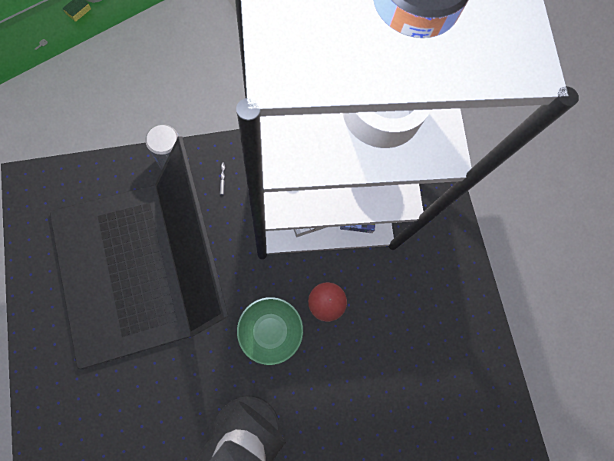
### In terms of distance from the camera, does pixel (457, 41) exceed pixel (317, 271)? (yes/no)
No.

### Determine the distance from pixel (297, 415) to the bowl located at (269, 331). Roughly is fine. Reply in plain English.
Straight-line distance, pixel (297, 415) to the bowl located at (269, 331): 174 mm.

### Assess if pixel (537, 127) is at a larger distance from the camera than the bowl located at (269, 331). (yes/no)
No.

